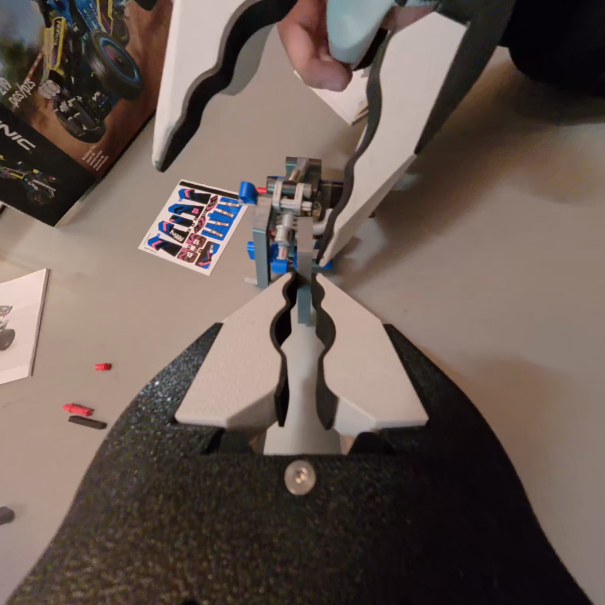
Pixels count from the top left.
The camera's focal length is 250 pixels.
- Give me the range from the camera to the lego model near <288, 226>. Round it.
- 14 cm
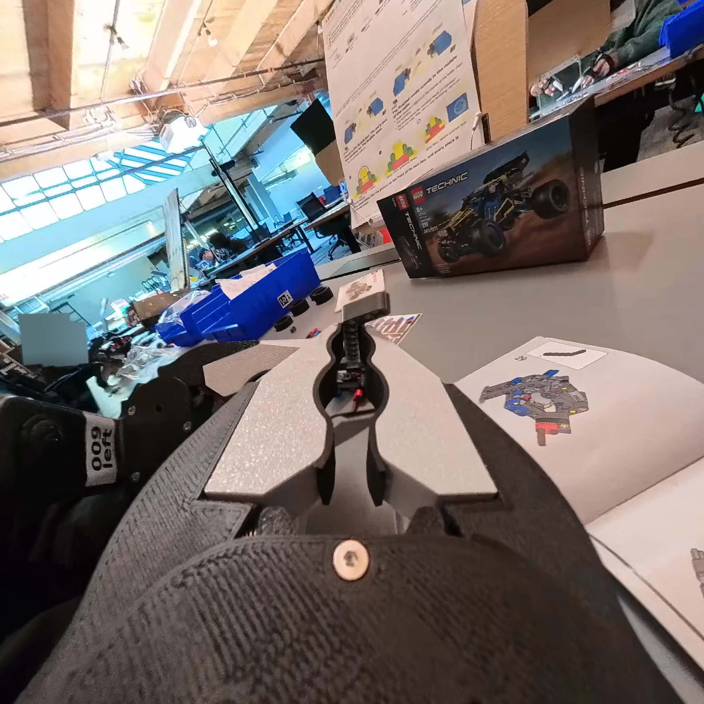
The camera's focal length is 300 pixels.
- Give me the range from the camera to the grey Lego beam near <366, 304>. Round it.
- 12 cm
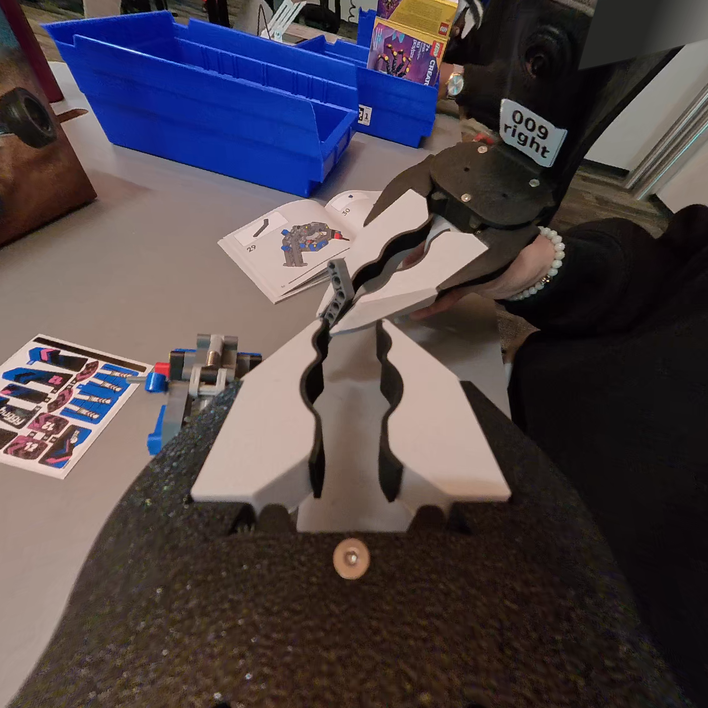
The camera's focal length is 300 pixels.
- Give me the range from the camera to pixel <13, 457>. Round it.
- 17 cm
